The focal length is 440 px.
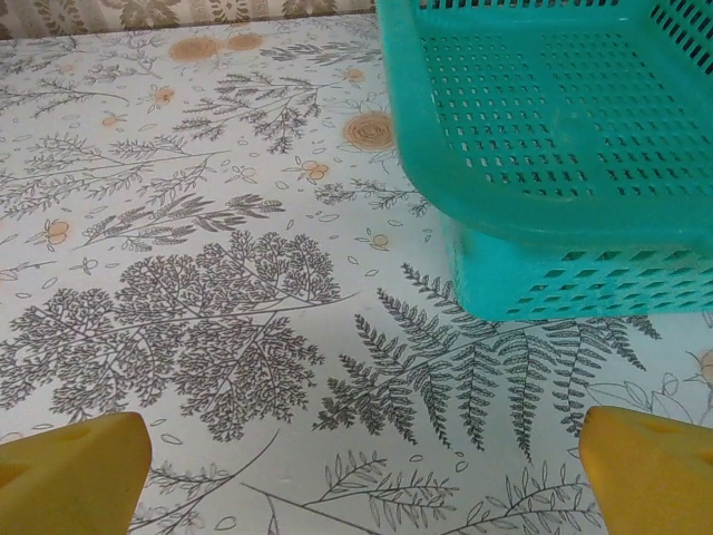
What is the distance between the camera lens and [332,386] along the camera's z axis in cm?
18.1

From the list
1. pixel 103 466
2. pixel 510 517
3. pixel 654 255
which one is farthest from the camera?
pixel 510 517

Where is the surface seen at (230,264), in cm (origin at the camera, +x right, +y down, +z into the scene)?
(-6.5, -0.1, 21.9)

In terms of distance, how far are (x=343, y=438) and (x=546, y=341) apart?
0.324 feet

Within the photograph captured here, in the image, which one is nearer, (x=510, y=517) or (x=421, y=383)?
(x=510, y=517)

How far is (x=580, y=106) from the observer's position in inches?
11.54

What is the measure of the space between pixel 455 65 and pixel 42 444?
1.094ft

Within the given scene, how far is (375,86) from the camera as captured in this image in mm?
316

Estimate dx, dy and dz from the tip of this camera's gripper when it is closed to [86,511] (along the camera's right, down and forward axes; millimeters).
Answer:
(-48, 6, -19)

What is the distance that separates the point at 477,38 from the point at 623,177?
17.6cm

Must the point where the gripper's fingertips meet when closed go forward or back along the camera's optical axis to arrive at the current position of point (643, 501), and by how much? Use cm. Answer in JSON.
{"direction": "back", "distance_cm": 1.8}

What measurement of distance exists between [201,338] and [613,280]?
16.8 centimetres

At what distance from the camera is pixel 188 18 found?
1.250 ft

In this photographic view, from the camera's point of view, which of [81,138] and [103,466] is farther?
[81,138]

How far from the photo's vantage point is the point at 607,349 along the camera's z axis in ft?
0.626

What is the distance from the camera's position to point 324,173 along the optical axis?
0.260 metres

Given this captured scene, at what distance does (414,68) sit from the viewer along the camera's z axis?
136 millimetres

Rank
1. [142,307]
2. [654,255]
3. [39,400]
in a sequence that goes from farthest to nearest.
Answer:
1. [142,307]
2. [39,400]
3. [654,255]

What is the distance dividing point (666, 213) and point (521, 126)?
0.643 feet

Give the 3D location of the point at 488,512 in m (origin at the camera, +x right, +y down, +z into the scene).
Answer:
(0.046, 0.087, 0.153)

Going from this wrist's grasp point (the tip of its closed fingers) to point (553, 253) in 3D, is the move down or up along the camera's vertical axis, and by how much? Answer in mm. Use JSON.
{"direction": "up", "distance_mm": 40}

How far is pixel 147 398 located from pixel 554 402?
16.7 centimetres

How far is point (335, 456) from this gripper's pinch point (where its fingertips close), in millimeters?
81

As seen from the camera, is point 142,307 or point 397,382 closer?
point 397,382

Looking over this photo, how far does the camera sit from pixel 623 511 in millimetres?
80

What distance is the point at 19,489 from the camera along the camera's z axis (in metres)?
0.063

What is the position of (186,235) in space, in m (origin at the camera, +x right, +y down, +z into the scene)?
(-0.092, -0.017, 0.231)
